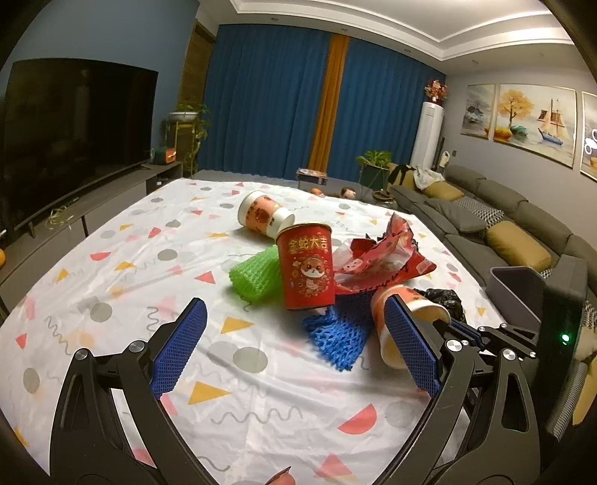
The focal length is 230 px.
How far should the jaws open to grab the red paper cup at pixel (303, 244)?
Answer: roughly 2.1 in
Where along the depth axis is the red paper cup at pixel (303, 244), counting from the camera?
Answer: roughly 8.9 in
